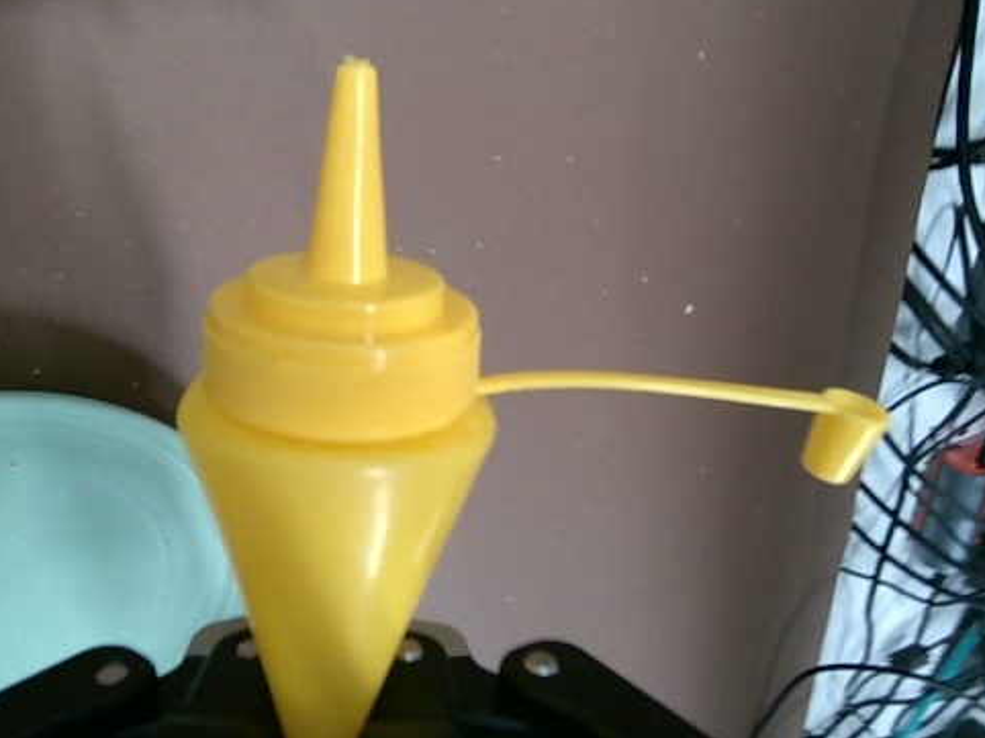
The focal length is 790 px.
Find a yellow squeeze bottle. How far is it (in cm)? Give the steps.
Position in the image: (338, 424)
Edge pixels: (203, 373), (470, 483)
Apparent size = √((470 − 203)² + (483 − 373)²) = 289 px
Physical size ≈ 4.2 cm
Depth = focal length × physical size ÷ apparent size = 790 × 4.2 ÷ 289 = 11.5 cm
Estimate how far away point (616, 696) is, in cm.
10.5
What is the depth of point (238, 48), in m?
0.252
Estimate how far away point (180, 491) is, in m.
0.299
